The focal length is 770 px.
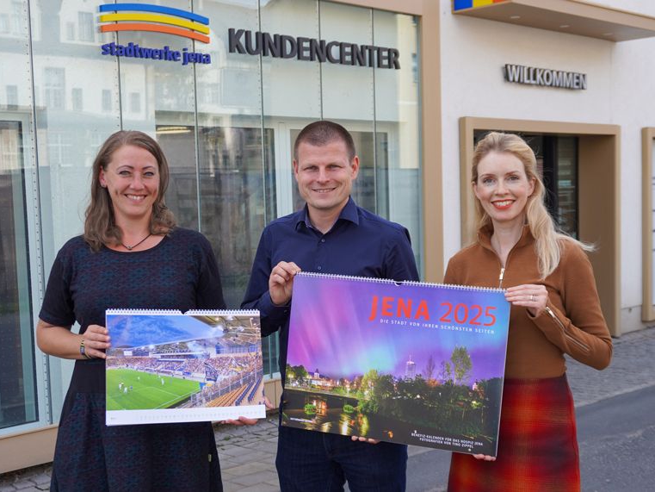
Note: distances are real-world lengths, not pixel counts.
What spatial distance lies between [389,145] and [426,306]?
618 cm

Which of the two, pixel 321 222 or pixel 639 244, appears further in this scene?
pixel 639 244

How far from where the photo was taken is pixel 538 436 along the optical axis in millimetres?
2766

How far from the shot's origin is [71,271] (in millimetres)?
2911

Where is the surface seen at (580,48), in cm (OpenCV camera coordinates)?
(360, -280, 1099)

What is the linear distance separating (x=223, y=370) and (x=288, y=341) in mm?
266

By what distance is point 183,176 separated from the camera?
22.7ft

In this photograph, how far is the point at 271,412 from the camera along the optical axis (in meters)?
7.48

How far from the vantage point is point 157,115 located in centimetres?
666

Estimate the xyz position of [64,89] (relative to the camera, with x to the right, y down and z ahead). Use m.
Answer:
(-2.05, -1.22, 6.02)

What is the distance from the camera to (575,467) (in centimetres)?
284

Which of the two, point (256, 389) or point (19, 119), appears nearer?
point (256, 389)

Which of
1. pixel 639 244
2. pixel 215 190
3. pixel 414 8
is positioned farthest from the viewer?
pixel 639 244

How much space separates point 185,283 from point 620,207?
996cm

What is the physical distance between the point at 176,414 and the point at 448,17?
295 inches

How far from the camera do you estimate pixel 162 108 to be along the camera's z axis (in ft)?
21.9

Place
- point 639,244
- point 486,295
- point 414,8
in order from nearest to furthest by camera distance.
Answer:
point 486,295, point 414,8, point 639,244

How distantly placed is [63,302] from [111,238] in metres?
0.31

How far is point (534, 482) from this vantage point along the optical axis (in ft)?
9.11

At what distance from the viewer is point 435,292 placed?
8.93 feet

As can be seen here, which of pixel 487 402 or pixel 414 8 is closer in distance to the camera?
pixel 487 402

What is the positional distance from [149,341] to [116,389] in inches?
7.9

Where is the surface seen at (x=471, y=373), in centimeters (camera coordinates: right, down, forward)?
(50, 44, 268)
